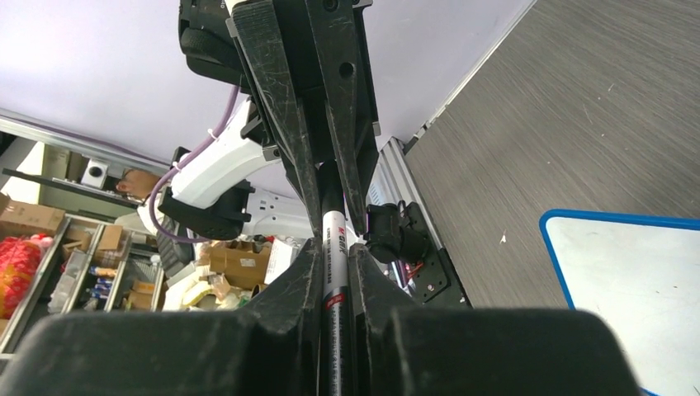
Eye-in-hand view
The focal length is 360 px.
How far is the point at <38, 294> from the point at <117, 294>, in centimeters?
about 62 cm
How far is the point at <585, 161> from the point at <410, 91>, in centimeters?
about 41 cm
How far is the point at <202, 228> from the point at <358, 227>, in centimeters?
about 38 cm
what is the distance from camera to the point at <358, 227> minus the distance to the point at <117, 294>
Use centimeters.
about -327 cm
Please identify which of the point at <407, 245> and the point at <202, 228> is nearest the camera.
the point at <202, 228>
